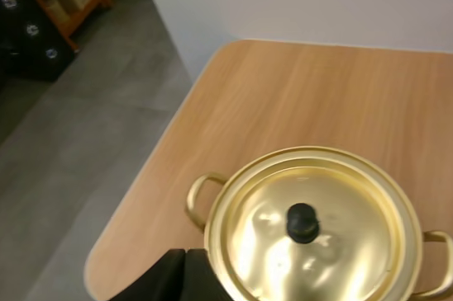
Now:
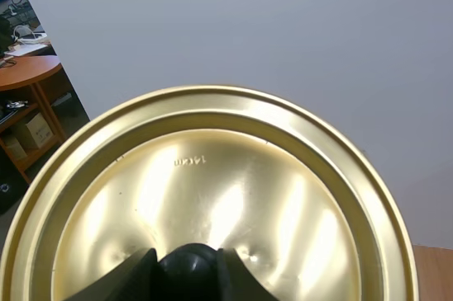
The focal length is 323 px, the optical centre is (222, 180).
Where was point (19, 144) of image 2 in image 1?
[59, 5]
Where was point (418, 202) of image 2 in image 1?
out of view
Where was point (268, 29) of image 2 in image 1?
out of view
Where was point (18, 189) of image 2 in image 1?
[65, 55]
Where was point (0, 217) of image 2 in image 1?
[52, 85]
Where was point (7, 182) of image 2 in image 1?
[53, 48]
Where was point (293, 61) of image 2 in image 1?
out of view
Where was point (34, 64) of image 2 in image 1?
out of view
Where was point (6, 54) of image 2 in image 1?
out of view
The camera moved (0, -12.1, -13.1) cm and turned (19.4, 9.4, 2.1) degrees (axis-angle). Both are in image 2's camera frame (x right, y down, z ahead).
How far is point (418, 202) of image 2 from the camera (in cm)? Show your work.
Same point in image 1: out of view, so can't triangulate
Depth ≈ 51.4 cm
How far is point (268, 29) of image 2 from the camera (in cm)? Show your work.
Same point in image 1: out of view, so can't triangulate
Depth ≈ 40.1 cm
